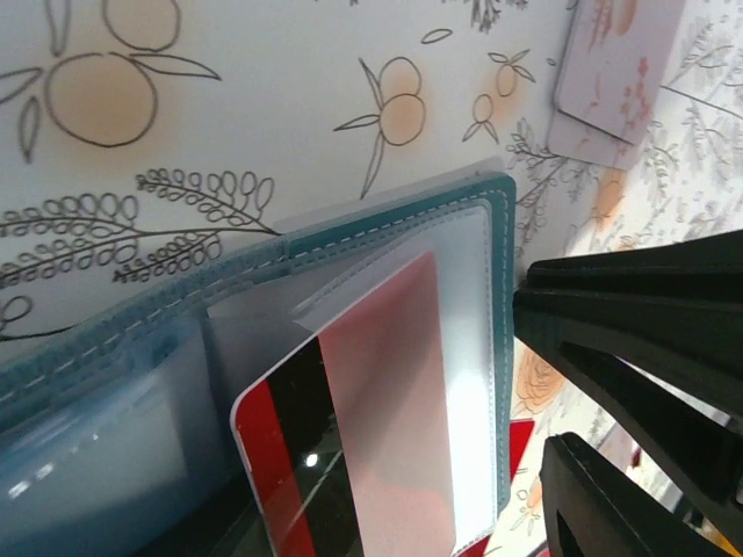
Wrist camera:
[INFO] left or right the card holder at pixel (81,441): left
